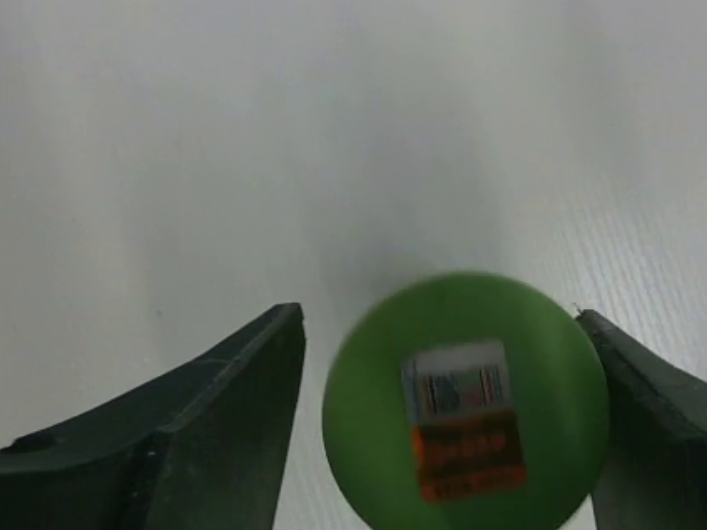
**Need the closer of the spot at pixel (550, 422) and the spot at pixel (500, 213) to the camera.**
The spot at pixel (550, 422).

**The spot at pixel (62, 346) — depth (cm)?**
21.7 centimetres.

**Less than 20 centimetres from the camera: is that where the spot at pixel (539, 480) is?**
Yes.

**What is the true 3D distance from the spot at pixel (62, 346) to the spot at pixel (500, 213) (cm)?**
14.7 centimetres.

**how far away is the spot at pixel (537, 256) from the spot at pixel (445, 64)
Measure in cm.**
7.2 centimetres.

